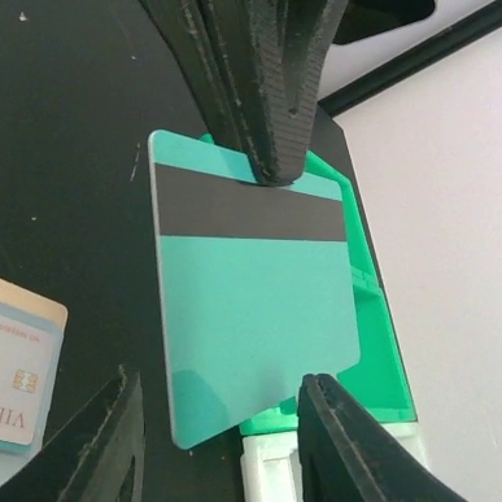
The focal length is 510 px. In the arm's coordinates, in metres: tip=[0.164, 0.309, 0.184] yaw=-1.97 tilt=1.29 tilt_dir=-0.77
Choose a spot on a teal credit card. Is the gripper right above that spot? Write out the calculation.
Teal credit card: pixel (254, 269)
Where the gripper would land: (222, 401)
Offset right in the picture: about 0.002 m
Offset up in the picture: about 0.027 m
Picture right, in the arm's axes = (cos(yaw), sin(yaw)) = (cos(-1.97), sin(-1.97)) = (-0.389, -0.921)
Picture up, in the arm's axes = (-sin(yaw), cos(yaw)) = (0.921, -0.389)
Move = offset right * picture right + offset up * picture up = 0.002 * (-0.389, -0.921) + 0.027 * (0.921, -0.389) = (0.024, -0.012) m
New position = tip + move = (0.164, 0.309) + (0.024, -0.012) = (0.188, 0.297) m
Distance to move = sqrt(0.024^2 + (-0.012)^2) = 0.027 m
Lined up (within 0.02 m)? 0.027 >= 0.02, so no
